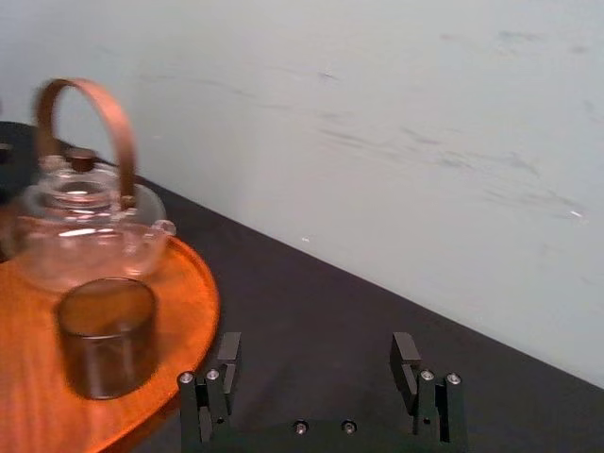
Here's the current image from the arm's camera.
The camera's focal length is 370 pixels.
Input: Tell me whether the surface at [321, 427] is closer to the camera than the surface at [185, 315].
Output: Yes.
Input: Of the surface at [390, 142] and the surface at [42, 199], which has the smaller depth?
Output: surface at [42, 199]
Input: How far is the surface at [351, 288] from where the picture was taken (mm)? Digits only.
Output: 438
